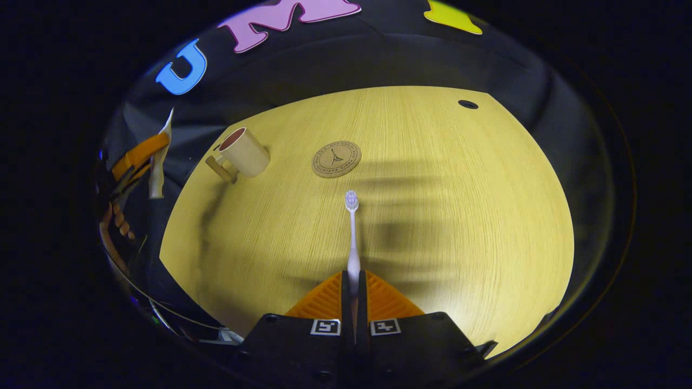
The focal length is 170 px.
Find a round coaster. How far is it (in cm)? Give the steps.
Position in the image: (337, 157)
Endpoints: (312, 165), (361, 153)
Apparent size = sqrt((361 - 312)^2 + (165 - 153)^2) = 50 px
Physical size: about 9.1 cm
Distance = focal length * physical size / apparent size = 170 * 9.1 / 50 = 30.9 cm
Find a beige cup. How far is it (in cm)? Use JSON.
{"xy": [241, 150], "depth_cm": 28.8}
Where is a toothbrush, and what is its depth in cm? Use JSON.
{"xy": [352, 199], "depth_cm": 19.5}
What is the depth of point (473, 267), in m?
0.151
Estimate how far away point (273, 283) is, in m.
0.210
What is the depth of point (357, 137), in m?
0.322
